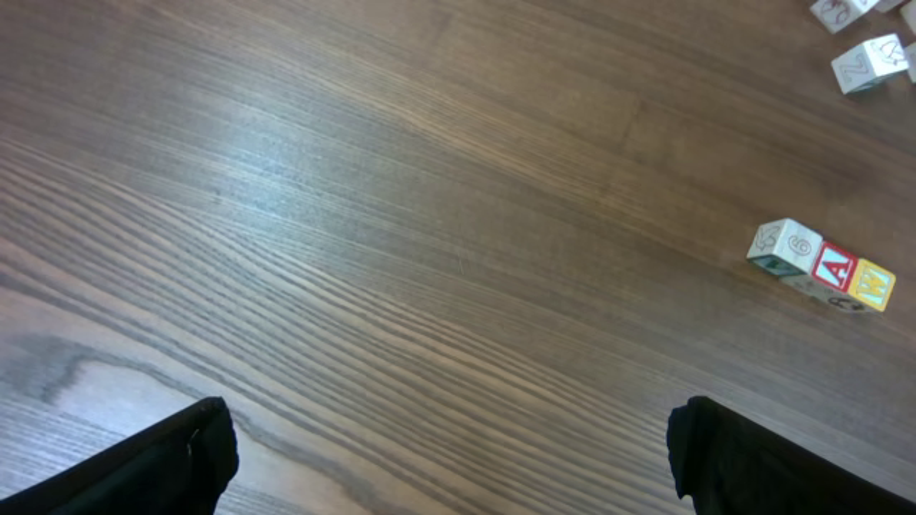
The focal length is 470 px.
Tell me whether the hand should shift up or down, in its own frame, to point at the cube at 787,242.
Down
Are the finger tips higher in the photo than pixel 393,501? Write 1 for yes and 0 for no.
1
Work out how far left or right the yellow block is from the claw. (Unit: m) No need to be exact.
Right by 0.30m
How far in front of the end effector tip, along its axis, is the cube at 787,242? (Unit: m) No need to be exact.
0.23m
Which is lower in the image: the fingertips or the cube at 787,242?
The fingertips
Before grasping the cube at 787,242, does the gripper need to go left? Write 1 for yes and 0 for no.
0
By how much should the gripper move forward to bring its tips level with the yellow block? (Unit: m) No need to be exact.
0.22m
